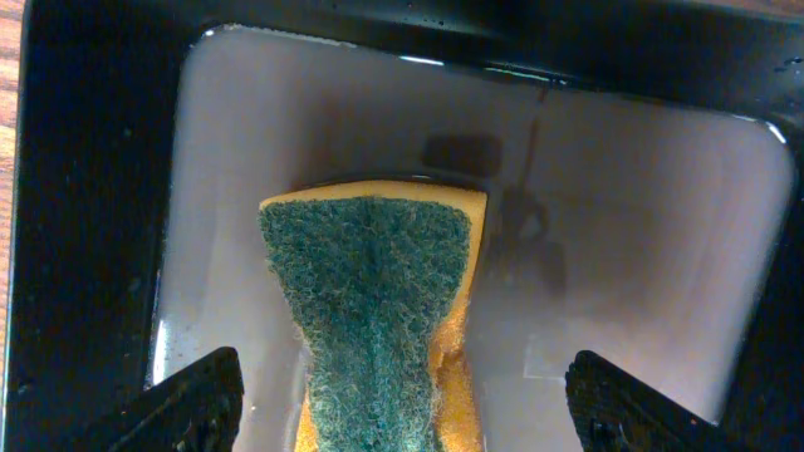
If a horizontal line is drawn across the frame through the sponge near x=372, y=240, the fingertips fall below it.
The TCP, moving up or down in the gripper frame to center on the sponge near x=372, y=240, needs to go 28 mm up.
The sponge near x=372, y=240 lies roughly 31 mm from the fingertips.
